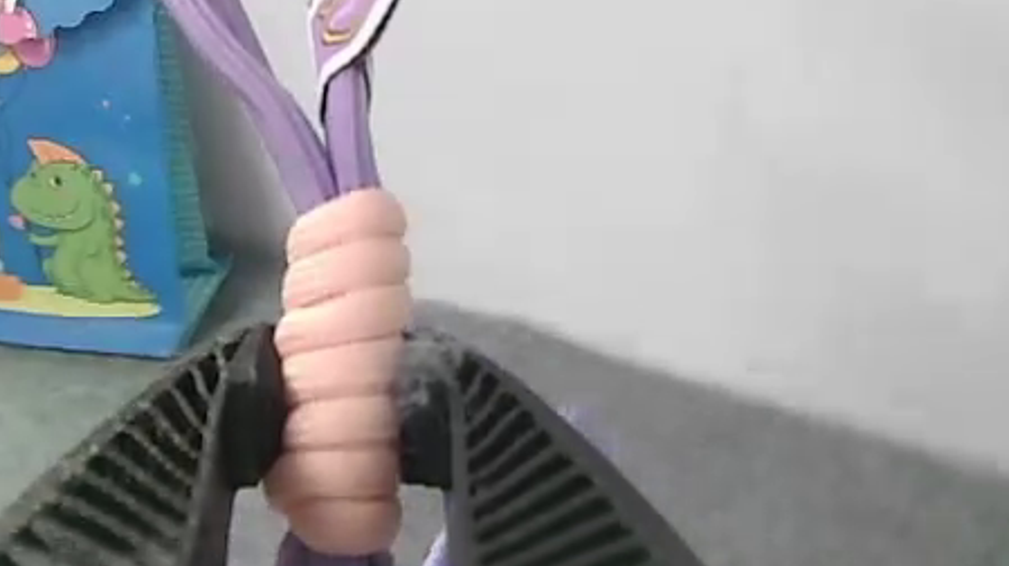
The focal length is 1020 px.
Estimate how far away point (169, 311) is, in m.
0.58
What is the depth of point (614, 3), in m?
0.44
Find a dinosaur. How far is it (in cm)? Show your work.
Position in the image: (77, 230)
Edge pixels: (35, 140), (112, 302)
Apparent size = √((112 - 35)² + (302 - 140)²) = 179 px
True size ≈ 10.4 cm
Depth = focal length × true size / apparent size = 1020 × 10.4 / 179 = 59.3 cm
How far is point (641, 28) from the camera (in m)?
0.44
